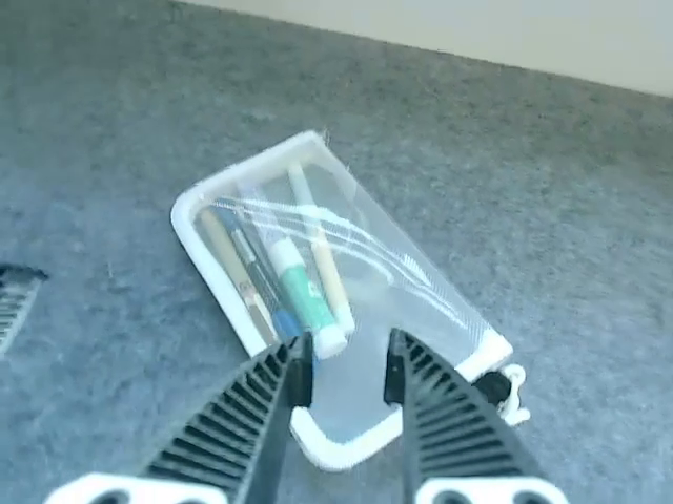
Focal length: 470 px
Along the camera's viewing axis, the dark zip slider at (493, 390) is 0.272 meters out.
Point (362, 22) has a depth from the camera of 0.435 meters.
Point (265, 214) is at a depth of 0.340 meters.
